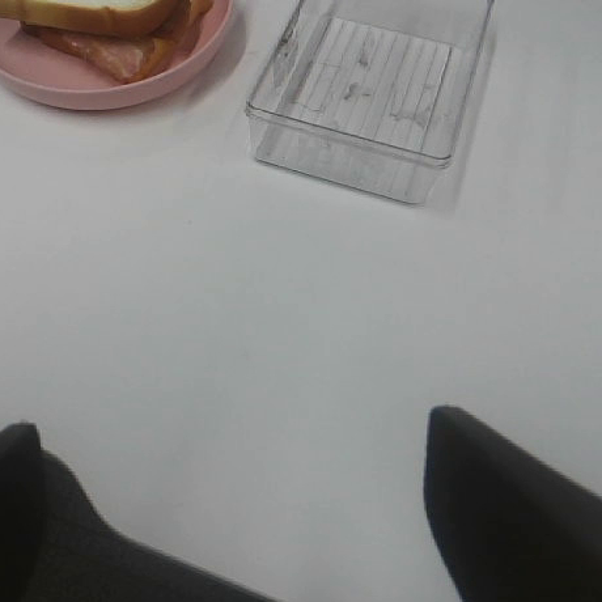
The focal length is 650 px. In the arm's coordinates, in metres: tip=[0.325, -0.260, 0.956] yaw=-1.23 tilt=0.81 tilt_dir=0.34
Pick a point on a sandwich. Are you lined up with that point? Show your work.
Sandwich: at (101, 20)
Going straight down, the gripper lands at: (215, 552)
Error right in the image ≈ -0.081 m
Error up in the image ≈ 0.347 m
Image right, in the arm's axes = (cos(yaw), sin(yaw)) = (cos(-1.23), sin(-1.23)) = (0.334, -0.942)
Image up, in the arm's axes = (-sin(yaw), cos(yaw)) = (0.942, 0.334)
Move = error right × image right + error up × image up = -0.081 × (0.334, -0.942) + 0.347 × (0.942, 0.334) = (0.300, 0.192) m
Goal = tip + move = (0.325, -0.260) + (0.300, 0.192) = (0.625, -0.068) m
Length of the move = √(0.300² + 0.192²) = 0.356 m
Lined up (within 0.02 m)? 0.356 ≥ 0.02, so no
